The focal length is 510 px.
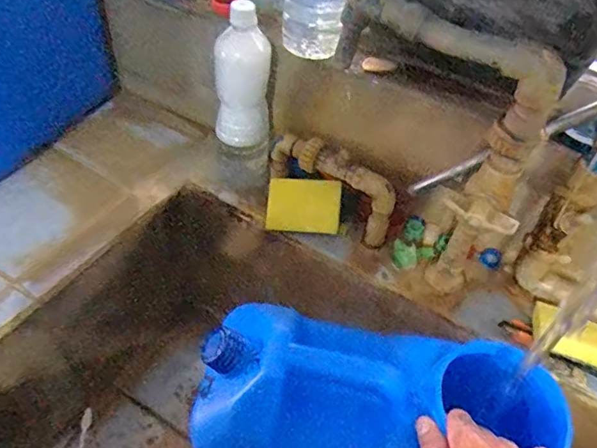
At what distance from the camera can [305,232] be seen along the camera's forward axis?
2.273 ft

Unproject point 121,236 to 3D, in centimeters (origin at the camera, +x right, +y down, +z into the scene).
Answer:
(-24.4, 1.7, 70.2)

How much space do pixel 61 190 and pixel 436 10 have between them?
0.61 metres

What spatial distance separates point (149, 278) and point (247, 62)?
1.109 feet

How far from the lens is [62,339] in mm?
702

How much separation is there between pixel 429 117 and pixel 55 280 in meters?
0.50

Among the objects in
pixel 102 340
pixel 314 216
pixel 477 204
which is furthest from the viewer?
pixel 102 340

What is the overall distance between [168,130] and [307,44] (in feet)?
0.94

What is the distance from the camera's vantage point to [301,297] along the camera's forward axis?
29.21 inches

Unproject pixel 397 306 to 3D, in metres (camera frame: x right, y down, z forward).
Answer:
(0.127, 0.105, 0.651)

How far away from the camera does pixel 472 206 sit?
0.51 meters

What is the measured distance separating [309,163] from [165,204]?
220 millimetres

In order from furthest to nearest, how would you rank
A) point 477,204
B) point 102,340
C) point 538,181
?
point 102,340, point 538,181, point 477,204

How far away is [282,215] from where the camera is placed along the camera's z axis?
0.69 meters

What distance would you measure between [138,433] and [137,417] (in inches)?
0.99

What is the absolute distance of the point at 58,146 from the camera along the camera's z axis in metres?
0.75

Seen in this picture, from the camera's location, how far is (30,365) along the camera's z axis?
67.4cm

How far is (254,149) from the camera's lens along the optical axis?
0.73m

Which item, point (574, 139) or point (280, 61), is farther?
point (280, 61)

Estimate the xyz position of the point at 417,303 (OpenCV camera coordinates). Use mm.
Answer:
(151, 100, 646)

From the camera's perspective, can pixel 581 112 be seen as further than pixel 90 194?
No

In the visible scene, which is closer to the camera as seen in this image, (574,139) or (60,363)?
(574,139)

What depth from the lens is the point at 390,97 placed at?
2.105 feet
